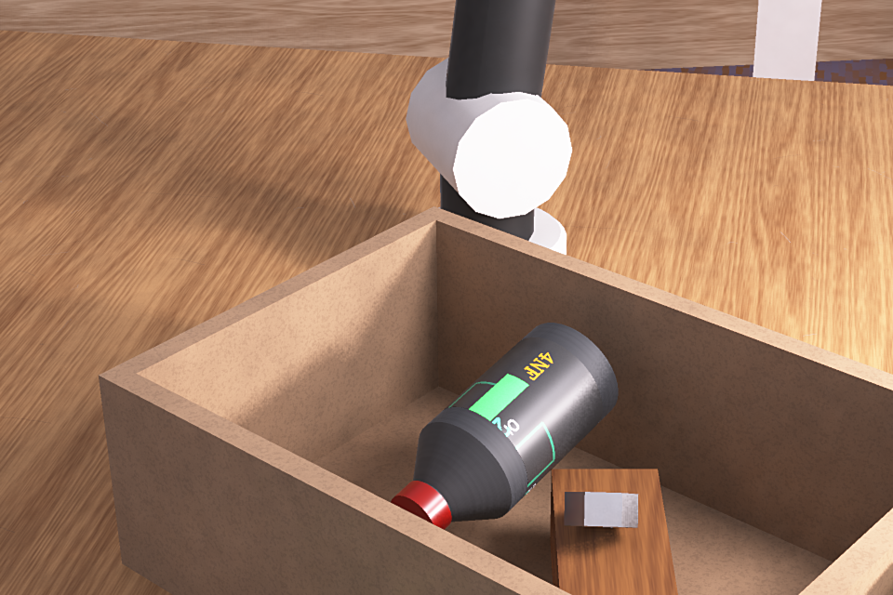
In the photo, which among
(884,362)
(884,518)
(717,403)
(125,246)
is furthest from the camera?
(125,246)

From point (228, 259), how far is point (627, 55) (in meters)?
2.416

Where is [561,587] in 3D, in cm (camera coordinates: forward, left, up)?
(84.6, -5.6, -14.1)

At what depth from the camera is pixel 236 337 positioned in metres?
0.941

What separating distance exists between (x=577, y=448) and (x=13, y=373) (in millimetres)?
372

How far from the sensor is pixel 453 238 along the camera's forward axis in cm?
104.0

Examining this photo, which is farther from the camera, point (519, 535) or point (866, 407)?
point (519, 535)

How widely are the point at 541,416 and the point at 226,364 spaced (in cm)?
17.4

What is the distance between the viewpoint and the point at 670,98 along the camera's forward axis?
1.527 m

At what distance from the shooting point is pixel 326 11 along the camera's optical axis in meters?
3.471

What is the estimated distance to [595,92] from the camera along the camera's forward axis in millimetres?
1541

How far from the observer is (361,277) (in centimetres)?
100.7

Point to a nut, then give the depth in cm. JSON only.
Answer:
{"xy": [601, 509], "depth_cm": 85.9}

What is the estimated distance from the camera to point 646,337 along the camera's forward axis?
3.169 feet

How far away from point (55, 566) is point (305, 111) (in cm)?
65.0

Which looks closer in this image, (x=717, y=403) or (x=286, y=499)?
(x=286, y=499)

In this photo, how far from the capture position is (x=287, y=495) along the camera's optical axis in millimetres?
816

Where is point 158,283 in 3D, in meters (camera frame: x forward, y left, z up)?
(1.234, 0.204, 0.010)
